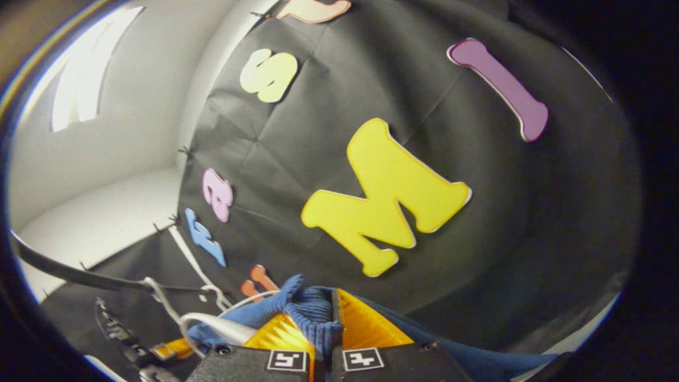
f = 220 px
Looking at this photo, what's the depth of the spot at (292, 274)?
A: 18.1 centimetres
B: 62.8 centimetres
C: 33.7 centimetres
Answer: B
What's the distance from my viewpoint to the spot at (424, 174)?
A: 23.5 centimetres
B: 40.7 centimetres
Answer: B
Which sits in front relative to the camera, the spot at (272, 111) or the spot at (366, 343)?
A: the spot at (366, 343)
B: the spot at (272, 111)
Answer: A
